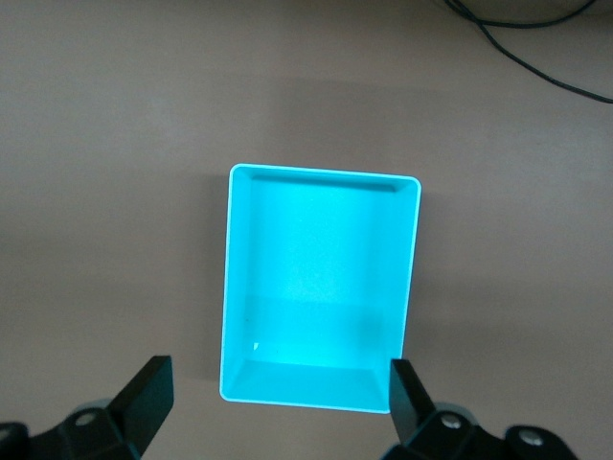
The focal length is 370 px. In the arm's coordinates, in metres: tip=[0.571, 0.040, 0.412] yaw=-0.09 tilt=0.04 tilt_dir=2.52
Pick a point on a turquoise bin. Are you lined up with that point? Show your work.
Turquoise bin: at (320, 244)
Going straight down, the gripper lands at: (308, 244)
Gap right in the picture ≈ 0.018 m
Gap up in the picture ≈ -0.001 m
Picture right, in the arm's axes = (cos(yaw), sin(yaw)) = (cos(-0.09), sin(-0.09)) = (0.996, -0.090)
Picture up, in the arm's axes = (-sin(yaw), cos(yaw)) = (0.090, 0.996)
Move = gap right * picture right + gap up * picture up = 0.018 * (0.996, -0.090) + (-0.001) * (0.090, 0.996) = (0.018, -0.003) m
New position = tip + move = (0.571, 0.040) + (0.018, -0.003) = (0.589, 0.037) m
Distance to move = sqrt(0.018^2 + (-0.003)^2) = 0.018 m
Lined up (within 0.02 m)? 0.018 < 0.02, so yes
